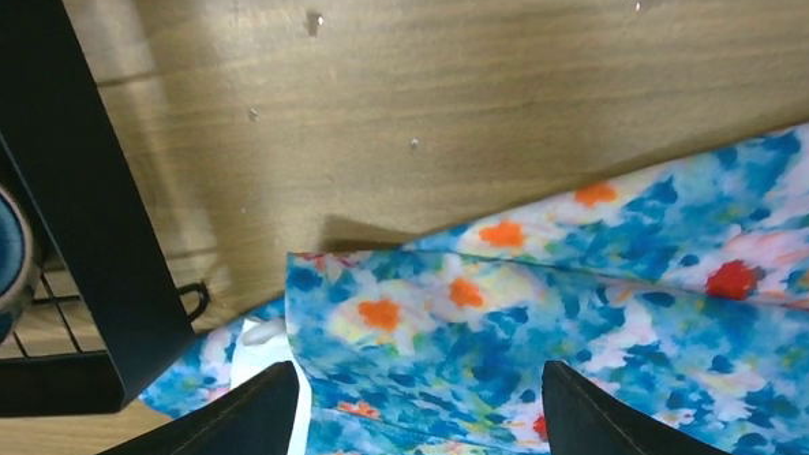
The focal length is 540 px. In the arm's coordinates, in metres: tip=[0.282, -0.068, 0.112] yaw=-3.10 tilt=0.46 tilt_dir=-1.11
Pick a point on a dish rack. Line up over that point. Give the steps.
Dish rack: at (63, 167)
Spot straight below the gripper: (466, 258)
Offset right in the image ≈ -0.147 m
Offset up in the image ≈ 0.044 m
Image right, in the arm's axes = (cos(yaw), sin(yaw)) = (cos(-3.10), sin(-3.10)) = (-0.999, -0.042)
Image up, in the arm's axes = (-sin(yaw), cos(yaw)) = (0.042, -0.999)
Move = offset right * image right + offset up * image up = -0.147 * (-0.999, -0.042) + 0.044 * (0.042, -0.999) = (0.149, -0.038) m
New position = tip + move = (0.282, -0.068) + (0.149, -0.038) = (0.431, -0.106) m
Distance to move = sqrt(0.149^2 + (-0.038)^2) = 0.154 m
Lined up before moving (within 0.02 m)? 0.154 >= 0.02, so no
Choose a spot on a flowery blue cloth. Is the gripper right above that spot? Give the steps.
Flowery blue cloth: at (700, 283)
Spot straight below the gripper: (466, 258)
Offset right in the image ≈ 0.098 m
Offset up in the image ≈ -0.007 m
Image right, in the arm's axes = (cos(yaw), sin(yaw)) = (cos(-3.10), sin(-3.10)) = (-0.999, -0.042)
Image up, in the arm's axes = (-sin(yaw), cos(yaw)) = (0.042, -0.999)
Move = offset right * image right + offset up * image up = 0.098 * (-0.999, -0.042) + (-0.007) * (0.042, -0.999) = (-0.098, 0.003) m
New position = tip + move = (0.282, -0.068) + (-0.098, 0.003) = (0.184, -0.065) m
Distance to move = sqrt((-0.098)^2 + 0.003^2) = 0.098 m
Lined up (within 0.02 m)? 0.098 >= 0.02, so no
